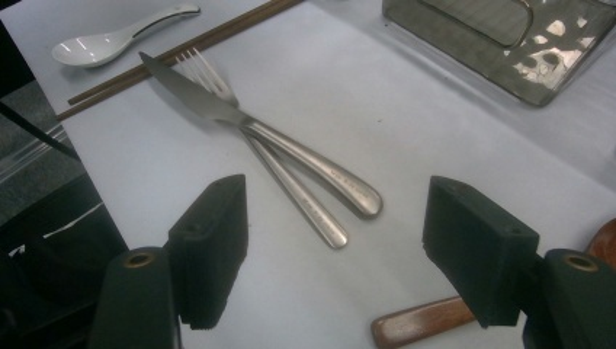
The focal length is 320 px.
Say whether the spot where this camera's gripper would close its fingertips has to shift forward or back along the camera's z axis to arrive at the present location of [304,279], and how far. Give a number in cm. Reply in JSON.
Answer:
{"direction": "forward", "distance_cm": 7.2}

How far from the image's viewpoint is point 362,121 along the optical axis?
0.749ft

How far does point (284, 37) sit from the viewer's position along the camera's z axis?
27.9 centimetres

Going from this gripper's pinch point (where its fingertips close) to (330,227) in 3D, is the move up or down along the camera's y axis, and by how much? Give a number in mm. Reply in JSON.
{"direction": "down", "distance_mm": 24}

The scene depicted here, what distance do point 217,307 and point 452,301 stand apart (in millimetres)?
137

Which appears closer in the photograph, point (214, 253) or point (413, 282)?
point (214, 253)

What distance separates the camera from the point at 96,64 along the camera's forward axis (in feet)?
0.942

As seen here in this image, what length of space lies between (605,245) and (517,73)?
0.112 metres

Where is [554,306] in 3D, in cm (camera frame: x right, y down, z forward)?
(4.4, 2.3, 5.6)

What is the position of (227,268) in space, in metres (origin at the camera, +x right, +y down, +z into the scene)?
(-0.021, 0.024, 0.082)

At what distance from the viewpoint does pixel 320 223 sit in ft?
0.646

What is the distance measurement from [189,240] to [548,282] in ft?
0.238

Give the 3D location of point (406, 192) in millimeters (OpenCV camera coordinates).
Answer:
(63, 11, 200)

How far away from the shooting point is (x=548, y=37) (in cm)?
17.6

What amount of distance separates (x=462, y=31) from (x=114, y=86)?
286 mm

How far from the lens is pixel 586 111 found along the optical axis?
0.208 m

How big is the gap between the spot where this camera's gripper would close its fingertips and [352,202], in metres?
0.089

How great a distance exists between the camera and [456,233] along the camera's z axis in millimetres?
84

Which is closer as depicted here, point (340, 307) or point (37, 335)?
point (340, 307)

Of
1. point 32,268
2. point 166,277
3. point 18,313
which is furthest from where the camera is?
point 32,268

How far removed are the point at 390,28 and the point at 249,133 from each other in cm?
15.1

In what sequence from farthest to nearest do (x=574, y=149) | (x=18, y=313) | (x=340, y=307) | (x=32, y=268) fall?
(x=32, y=268) → (x=18, y=313) → (x=574, y=149) → (x=340, y=307)

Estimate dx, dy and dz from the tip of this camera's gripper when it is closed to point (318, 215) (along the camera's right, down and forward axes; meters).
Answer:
(-0.001, 0.017, 0.087)

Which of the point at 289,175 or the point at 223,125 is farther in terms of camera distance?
the point at 223,125

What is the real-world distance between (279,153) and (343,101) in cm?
6.4

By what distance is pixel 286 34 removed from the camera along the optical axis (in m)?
0.280

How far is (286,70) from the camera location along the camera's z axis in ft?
0.853
